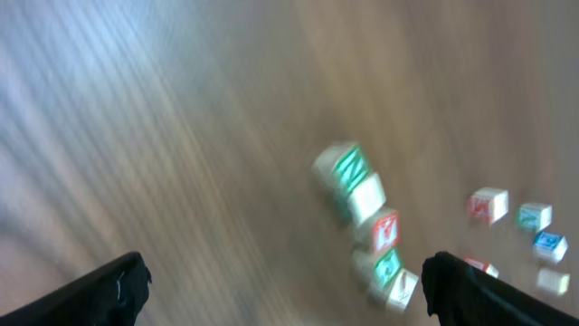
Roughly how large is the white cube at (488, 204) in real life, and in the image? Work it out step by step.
Actual size: about 4.4 cm
Opposite edges: (488, 187), (488, 223)
Size in the image = 223 - 187 = 36 px
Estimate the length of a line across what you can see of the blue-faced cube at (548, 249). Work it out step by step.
Actual size: about 4.4 cm
Opposite edges: (545, 259), (554, 234)
Size in the image = sqrt((554 - 545)^2 + (259 - 234)^2) = 27 px
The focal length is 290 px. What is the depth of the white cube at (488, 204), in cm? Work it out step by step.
Distance from the camera = focal length * actual size / size in the image = 290 * 4.4 / 36 = 35.4 cm
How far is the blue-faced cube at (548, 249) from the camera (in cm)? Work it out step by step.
Distance from the camera = focal length * actual size / size in the image = 290 * 4.4 / 27 = 47.3 cm
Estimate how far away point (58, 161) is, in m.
0.168
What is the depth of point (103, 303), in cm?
7.5
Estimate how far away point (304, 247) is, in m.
0.256
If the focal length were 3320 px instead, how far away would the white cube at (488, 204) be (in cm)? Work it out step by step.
Distance from the camera = focal length * actual size / size in the image = 3320 * 4.4 / 36 = 405.8 cm
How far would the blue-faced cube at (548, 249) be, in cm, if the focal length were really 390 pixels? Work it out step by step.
Distance from the camera = focal length * actual size / size in the image = 390 * 4.4 / 27 = 63.6 cm
